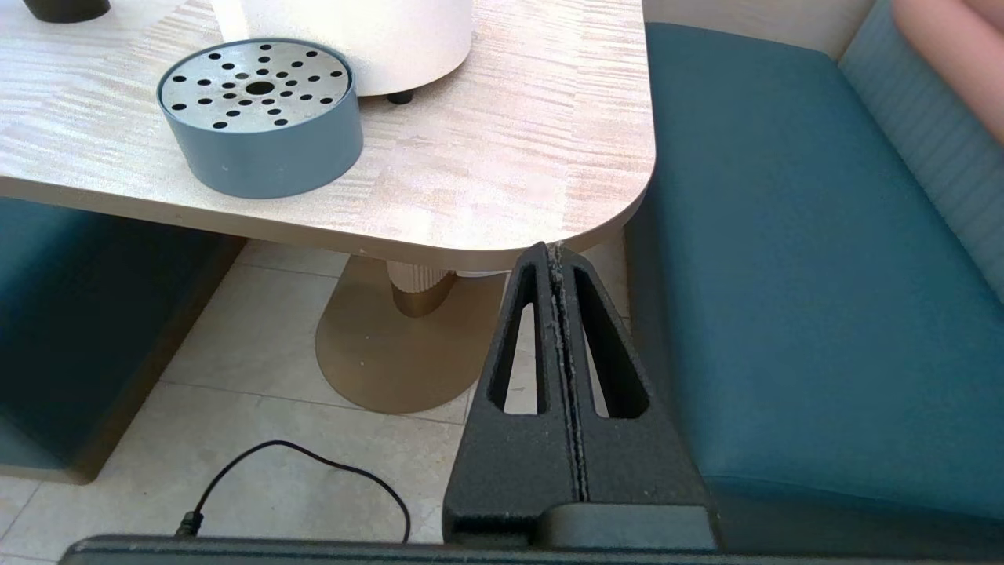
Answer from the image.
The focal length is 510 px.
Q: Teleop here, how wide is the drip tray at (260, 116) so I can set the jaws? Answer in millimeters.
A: ~111 mm
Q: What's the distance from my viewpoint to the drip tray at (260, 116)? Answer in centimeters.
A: ~30.5 cm
